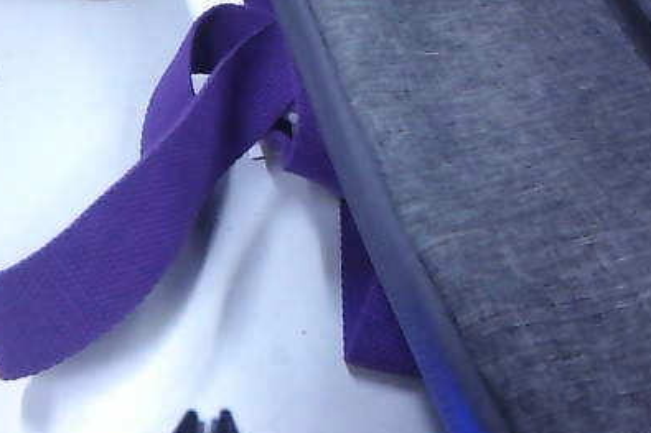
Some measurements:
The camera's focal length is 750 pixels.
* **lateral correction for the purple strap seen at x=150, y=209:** Left.
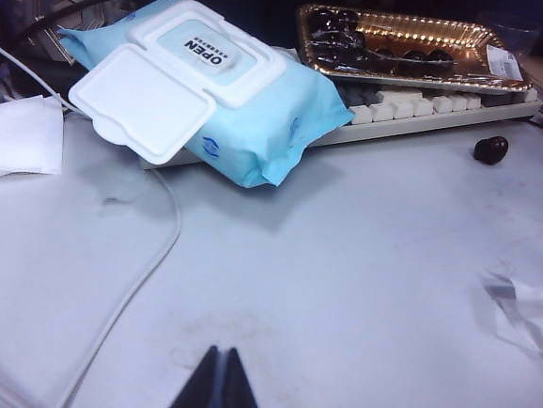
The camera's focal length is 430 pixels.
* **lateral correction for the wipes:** Right.
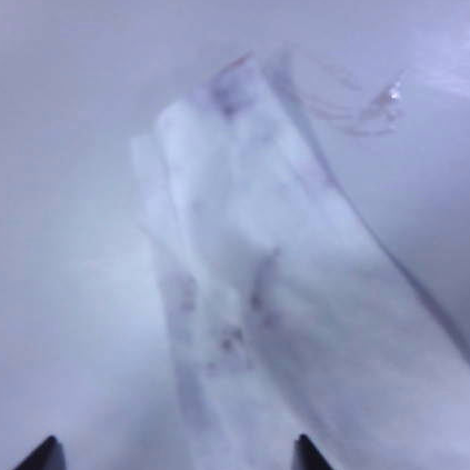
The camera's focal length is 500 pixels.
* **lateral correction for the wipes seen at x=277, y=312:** Right.
